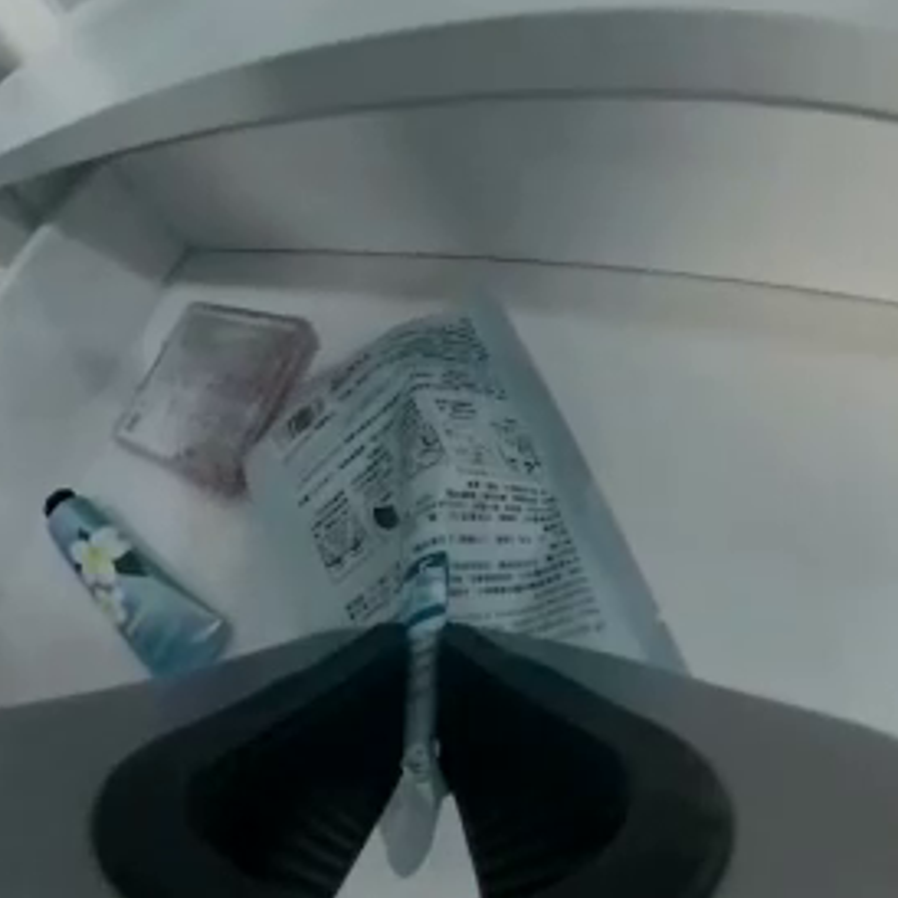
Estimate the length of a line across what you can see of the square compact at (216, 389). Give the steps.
Real size ≈ 8.2 cm
Opposite edges: (174, 470), (256, 313)
Size in the image = √((256 - 174)² + (470 - 313)²) = 177 px
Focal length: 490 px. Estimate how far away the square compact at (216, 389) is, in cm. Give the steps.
Distance from the camera = focal length · real size / size in the image = 490 · 8.2 / 177 = 22.7 cm
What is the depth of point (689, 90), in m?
0.071
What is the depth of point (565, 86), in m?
0.080
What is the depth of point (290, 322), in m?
0.223
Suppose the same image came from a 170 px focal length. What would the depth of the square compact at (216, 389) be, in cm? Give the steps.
Distance from the camera = focal length · real size / size in the image = 170 · 8.2 / 177 = 7.9 cm
